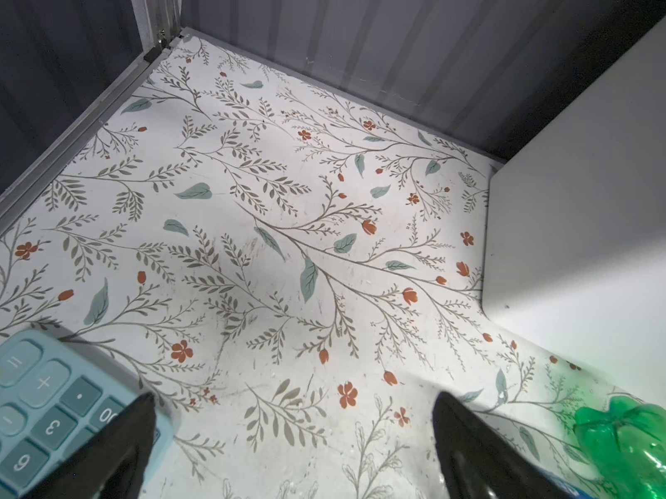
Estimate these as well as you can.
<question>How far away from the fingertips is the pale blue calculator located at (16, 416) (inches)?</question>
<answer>Approx. 6.6 inches</answer>
